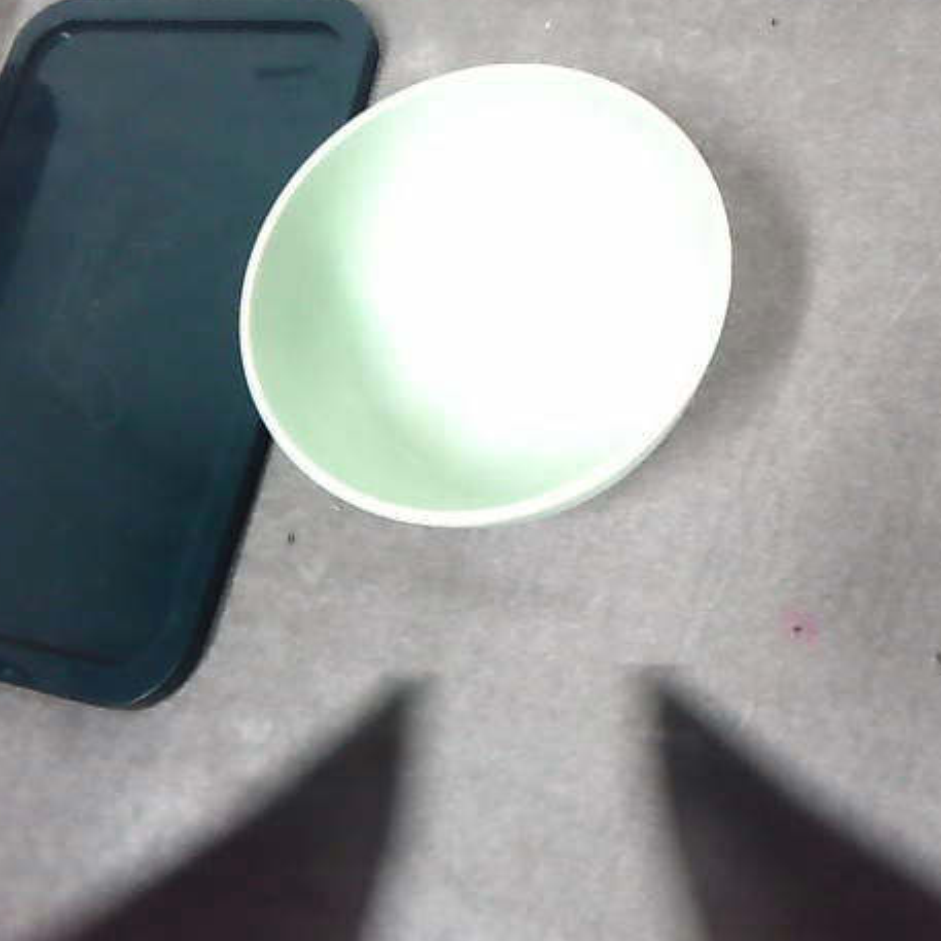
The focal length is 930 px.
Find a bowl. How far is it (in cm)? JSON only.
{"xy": [491, 295], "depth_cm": 31.5}
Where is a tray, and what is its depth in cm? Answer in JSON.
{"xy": [79, 336], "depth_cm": 33.7}
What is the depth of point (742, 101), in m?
0.315
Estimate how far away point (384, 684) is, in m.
0.280
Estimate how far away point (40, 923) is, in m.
0.280
